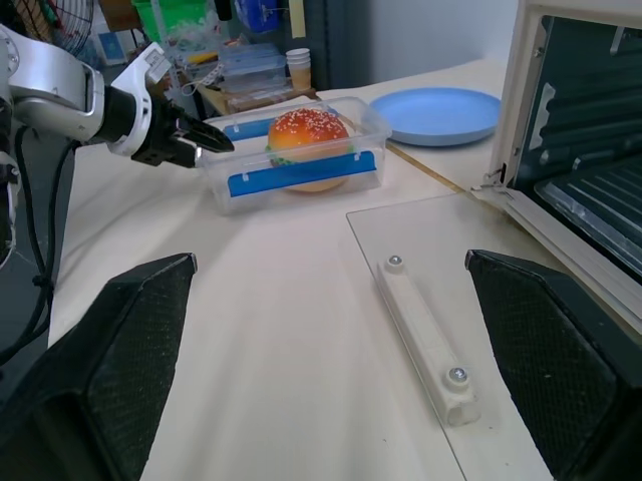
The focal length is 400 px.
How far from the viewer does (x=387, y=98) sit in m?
0.593

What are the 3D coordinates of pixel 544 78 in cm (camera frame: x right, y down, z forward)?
(17.7, -12.2, 29.9)

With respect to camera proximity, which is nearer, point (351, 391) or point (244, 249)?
point (351, 391)

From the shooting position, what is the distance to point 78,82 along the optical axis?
1.026 ft

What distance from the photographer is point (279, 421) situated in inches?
9.06

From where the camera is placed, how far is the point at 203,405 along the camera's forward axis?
0.246 meters

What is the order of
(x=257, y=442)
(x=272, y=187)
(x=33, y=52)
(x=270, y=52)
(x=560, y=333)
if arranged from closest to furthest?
(x=560, y=333), (x=257, y=442), (x=33, y=52), (x=272, y=187), (x=270, y=52)

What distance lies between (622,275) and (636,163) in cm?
16.4

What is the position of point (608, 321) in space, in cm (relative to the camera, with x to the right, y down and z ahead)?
(4.9, 1.4, 6.4)

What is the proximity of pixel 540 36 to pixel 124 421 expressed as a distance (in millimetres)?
341

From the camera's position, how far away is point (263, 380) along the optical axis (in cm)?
25.4

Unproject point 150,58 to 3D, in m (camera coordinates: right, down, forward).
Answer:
(-0.156, -0.171, 0.374)

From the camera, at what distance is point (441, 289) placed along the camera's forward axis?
29.6 cm

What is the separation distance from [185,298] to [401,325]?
7.80 inches

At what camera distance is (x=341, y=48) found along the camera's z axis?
972 millimetres

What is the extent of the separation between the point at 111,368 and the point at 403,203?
0.367 meters

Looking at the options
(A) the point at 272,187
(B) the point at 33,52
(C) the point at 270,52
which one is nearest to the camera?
(B) the point at 33,52

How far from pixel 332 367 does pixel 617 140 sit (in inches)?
12.62

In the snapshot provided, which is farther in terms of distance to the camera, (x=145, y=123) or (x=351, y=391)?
(x=145, y=123)

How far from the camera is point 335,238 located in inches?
14.52

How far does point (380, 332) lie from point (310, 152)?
191mm

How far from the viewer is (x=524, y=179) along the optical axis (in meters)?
0.346

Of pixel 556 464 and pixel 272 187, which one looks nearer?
pixel 556 464
